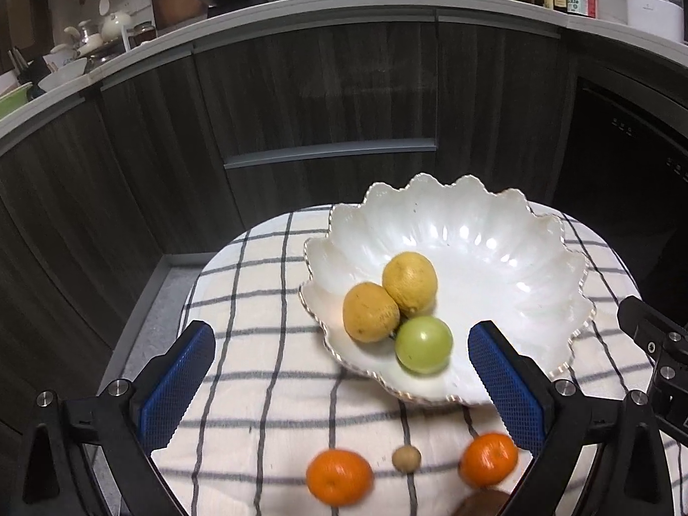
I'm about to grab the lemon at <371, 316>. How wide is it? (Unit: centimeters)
Roughly 4.7 cm.
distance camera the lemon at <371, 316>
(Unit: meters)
Roughly 0.242 m.
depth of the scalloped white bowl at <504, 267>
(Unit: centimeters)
Roughly 32.5 cm.
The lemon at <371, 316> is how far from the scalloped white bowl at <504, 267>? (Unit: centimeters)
Roughly 19.0 cm.
